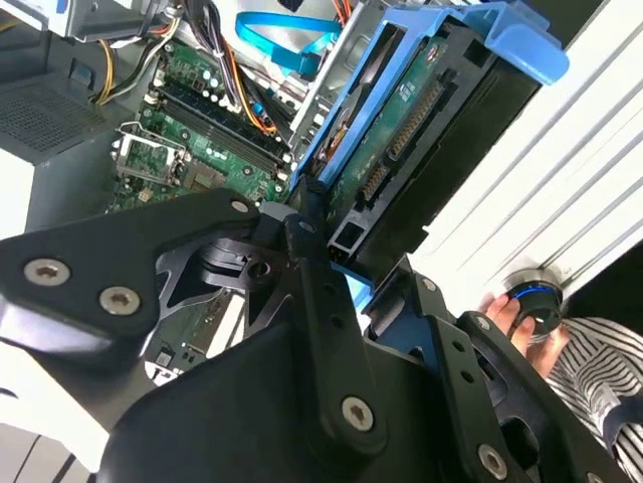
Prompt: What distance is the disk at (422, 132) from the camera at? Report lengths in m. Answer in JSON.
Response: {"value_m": 0.115}

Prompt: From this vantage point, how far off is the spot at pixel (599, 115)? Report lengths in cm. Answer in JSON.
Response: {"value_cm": 37.9}

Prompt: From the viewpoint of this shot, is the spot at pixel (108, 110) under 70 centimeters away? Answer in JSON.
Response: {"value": true}

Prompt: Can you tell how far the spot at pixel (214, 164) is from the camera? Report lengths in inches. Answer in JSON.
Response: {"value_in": 17.1}

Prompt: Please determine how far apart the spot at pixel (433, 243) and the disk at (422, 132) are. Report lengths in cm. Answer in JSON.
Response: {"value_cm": 37.7}

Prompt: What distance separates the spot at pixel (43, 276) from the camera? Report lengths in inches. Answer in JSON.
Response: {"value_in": 2.5}

